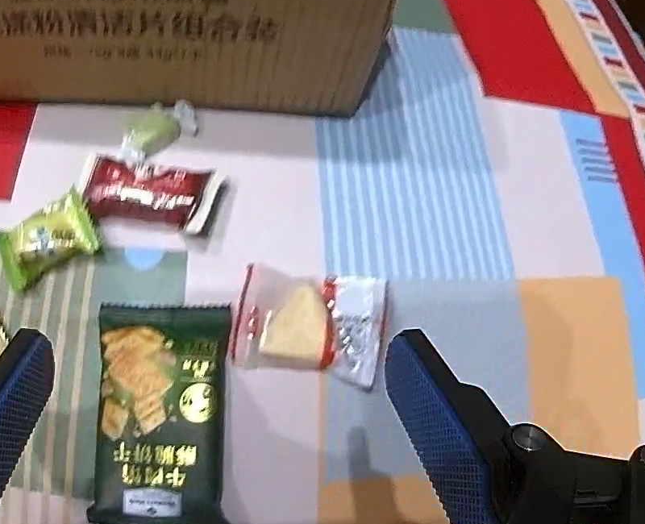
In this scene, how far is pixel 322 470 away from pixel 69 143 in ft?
0.61

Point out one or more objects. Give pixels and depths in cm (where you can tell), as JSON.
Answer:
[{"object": "dark green cracker pack", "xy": [164, 414], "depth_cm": 17.0}, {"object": "green packet", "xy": [47, 245], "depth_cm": 17.7}, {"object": "red packet", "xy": [156, 193], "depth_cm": 19.4}, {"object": "clear-wrapped cake wedge", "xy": [305, 326]}, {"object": "pale green candy", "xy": [156, 128], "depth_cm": 21.4}]

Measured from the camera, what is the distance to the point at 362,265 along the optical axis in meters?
0.22

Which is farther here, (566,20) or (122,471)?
(566,20)

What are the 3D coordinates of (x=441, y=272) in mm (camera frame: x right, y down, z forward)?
(56, 6, 230)

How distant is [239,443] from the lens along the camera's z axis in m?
0.18

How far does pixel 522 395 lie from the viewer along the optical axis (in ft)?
0.71

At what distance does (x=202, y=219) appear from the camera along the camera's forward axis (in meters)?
0.20

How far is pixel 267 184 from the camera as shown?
226 millimetres

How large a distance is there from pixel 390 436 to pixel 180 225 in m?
0.12

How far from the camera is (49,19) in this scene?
0.16 m

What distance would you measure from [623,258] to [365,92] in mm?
185

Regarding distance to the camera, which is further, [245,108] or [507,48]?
[507,48]

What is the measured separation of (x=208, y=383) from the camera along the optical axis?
18.0 cm

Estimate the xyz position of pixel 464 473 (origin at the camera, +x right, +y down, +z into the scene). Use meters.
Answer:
(0.027, 0.038, 0.082)

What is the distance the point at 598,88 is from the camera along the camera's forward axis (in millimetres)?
319

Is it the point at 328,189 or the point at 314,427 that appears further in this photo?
the point at 328,189

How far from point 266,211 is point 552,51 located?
260 millimetres
